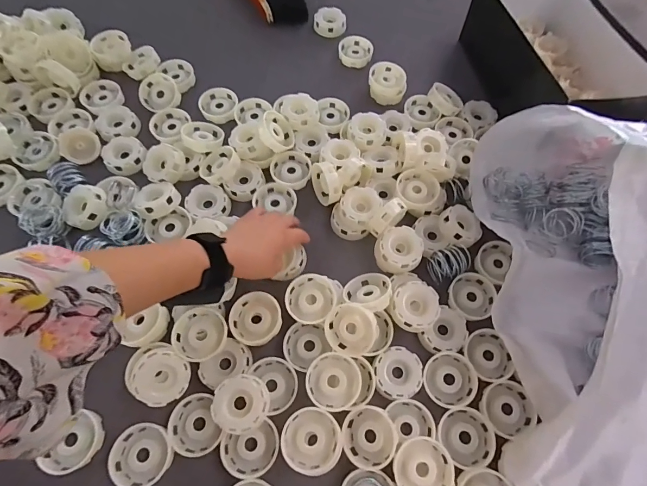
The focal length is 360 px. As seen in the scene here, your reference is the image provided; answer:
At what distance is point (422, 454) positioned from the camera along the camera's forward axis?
40.9 cm

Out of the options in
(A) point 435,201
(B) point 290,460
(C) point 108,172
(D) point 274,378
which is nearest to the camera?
(B) point 290,460

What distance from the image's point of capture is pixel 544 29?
693 mm

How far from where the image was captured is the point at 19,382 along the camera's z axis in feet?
0.838

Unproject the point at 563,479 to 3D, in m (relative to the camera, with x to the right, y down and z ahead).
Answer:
(0.248, 0.244, 0.363)

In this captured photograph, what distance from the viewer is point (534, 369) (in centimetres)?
44.6

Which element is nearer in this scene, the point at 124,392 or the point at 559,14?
the point at 124,392

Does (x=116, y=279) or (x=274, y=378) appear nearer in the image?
(x=116, y=279)

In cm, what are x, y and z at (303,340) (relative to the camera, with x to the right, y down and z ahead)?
(-2.5, 12.9, 48.3)

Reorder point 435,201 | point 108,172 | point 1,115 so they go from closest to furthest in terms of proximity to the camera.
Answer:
point 435,201 → point 108,172 → point 1,115

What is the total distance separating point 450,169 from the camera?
1.829 ft

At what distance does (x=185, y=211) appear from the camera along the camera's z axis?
0.571 m

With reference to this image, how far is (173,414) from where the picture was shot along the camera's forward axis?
441mm

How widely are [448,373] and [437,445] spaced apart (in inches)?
3.34

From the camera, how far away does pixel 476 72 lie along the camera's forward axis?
2.380 feet

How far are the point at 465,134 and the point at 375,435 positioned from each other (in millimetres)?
503

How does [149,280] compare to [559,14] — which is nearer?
[149,280]

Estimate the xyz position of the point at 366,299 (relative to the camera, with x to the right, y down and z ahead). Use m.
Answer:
(0.059, 0.075, 0.480)

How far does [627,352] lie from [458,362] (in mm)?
189

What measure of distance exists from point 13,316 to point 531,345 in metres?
0.531

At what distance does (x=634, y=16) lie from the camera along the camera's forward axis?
2.633 ft

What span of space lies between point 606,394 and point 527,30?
0.687 metres

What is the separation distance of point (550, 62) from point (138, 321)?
81.8 centimetres
